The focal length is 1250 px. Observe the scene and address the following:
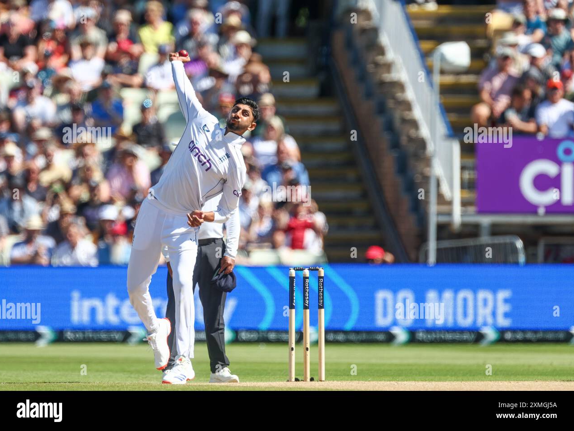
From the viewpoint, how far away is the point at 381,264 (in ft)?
56.9

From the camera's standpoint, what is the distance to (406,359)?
14742mm

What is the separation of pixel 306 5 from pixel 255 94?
745 centimetres

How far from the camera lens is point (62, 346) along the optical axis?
55.5 feet

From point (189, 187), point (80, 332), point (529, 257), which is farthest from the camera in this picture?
point (529, 257)

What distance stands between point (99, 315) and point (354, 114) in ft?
31.0

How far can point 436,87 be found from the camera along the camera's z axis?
1995cm

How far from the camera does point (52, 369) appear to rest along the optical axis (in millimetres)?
13234

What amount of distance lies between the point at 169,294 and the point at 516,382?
3.20m

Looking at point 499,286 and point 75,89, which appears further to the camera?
point 75,89

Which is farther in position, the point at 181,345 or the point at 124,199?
the point at 124,199

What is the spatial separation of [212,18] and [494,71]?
5271mm

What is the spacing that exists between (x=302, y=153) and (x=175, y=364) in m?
14.1

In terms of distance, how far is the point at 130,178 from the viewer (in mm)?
19890

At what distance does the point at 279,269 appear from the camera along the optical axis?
56.9ft

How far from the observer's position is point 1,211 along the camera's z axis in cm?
1989

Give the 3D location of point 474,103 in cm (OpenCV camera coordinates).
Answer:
(344, -206, 2294)

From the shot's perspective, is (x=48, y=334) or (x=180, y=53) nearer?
(x=180, y=53)

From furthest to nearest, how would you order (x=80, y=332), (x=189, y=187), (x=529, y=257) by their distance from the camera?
(x=529, y=257) → (x=80, y=332) → (x=189, y=187)

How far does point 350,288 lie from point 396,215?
18.3 feet

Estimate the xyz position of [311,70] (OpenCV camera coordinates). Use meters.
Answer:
(0.51, -3.04, 26.31)

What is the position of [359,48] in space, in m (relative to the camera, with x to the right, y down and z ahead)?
(1.44, -3.31, 24.75)

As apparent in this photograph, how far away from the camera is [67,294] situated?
1727 cm
